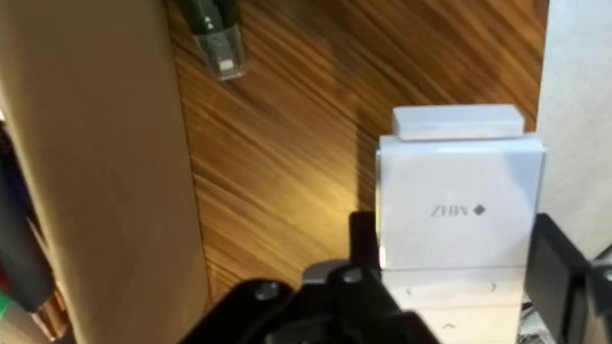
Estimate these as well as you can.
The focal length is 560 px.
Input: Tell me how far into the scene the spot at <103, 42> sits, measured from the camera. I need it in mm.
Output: Around 141 mm.
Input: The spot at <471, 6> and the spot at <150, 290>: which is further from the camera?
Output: The spot at <471, 6>.
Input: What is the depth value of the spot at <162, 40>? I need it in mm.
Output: Around 189 mm.
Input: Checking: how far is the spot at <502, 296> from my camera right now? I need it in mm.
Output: Around 158 mm.
